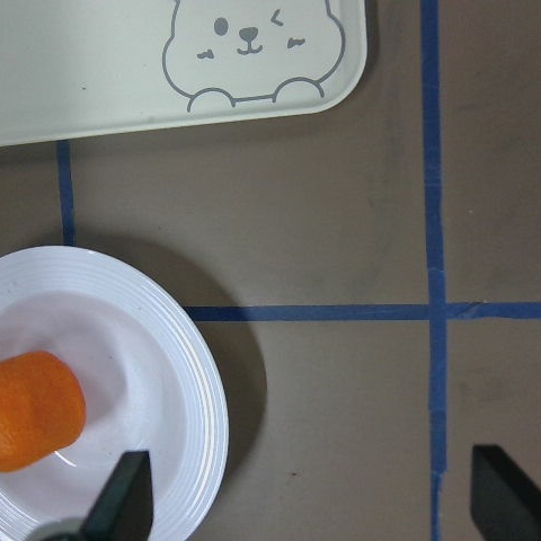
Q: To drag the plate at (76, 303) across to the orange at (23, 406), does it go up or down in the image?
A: down
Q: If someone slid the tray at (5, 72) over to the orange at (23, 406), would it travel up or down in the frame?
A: down
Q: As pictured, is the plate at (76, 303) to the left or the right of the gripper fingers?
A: left
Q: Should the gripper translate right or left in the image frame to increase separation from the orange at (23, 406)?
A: right
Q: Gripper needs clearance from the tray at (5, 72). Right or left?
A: right
